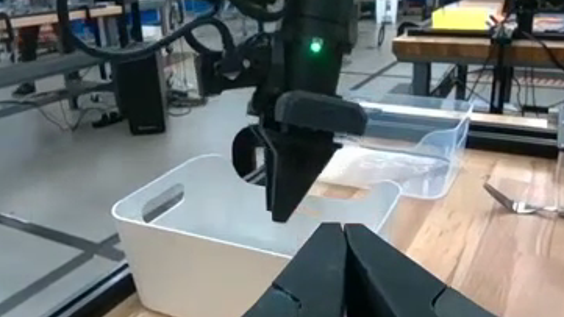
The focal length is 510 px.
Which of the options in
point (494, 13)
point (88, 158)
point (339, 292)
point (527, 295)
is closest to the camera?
point (339, 292)

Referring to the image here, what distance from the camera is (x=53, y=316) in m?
0.375

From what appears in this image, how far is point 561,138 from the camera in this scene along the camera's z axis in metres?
0.653

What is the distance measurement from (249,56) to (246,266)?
149mm

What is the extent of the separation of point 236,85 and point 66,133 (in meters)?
3.708

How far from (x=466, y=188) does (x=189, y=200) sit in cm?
31.7

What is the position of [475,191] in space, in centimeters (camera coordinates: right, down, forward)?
(22.2, 3.8, 57.1)

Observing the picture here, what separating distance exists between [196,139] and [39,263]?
154.7 centimetres

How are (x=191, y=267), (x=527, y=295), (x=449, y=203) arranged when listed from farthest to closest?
(x=449, y=203), (x=527, y=295), (x=191, y=267)

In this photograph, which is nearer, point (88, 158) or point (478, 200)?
point (478, 200)

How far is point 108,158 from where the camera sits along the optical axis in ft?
10.557

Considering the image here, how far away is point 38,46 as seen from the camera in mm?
3925

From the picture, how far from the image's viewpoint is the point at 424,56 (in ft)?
5.622

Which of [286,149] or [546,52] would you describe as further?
[546,52]

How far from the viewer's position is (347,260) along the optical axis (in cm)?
8.6

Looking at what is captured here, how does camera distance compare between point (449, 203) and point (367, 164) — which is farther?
point (367, 164)

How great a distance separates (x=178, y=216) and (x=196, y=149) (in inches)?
114.24

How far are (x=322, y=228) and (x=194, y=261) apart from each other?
0.853 feet

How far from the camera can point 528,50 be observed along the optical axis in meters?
1.545

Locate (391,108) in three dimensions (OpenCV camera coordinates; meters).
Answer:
(0.169, -0.077, 0.776)

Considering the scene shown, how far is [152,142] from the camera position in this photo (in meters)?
3.442

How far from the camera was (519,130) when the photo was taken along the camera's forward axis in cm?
71.1

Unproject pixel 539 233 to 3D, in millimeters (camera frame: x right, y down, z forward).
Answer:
(248, 72, 475)
